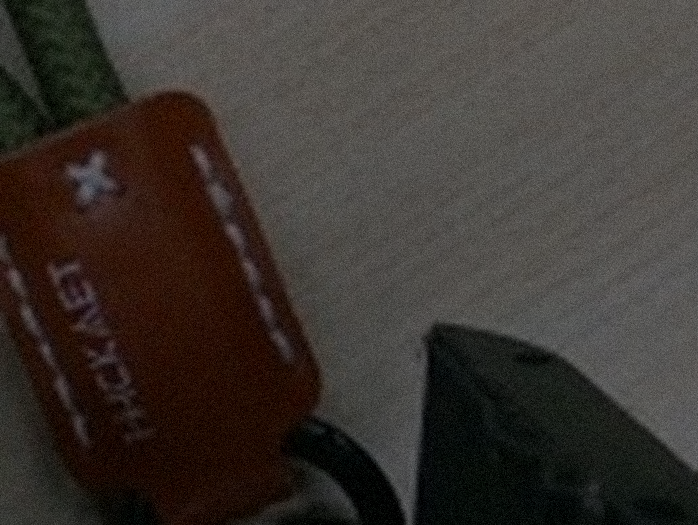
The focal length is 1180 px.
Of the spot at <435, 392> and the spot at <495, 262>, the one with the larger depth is the spot at <495, 262>.
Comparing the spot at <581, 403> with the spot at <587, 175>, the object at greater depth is the spot at <587, 175>.
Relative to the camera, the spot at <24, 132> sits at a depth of 11.0cm.
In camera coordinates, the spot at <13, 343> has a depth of 11.6cm.
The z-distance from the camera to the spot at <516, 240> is 13.4cm.
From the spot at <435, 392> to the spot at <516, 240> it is 4.1cm.
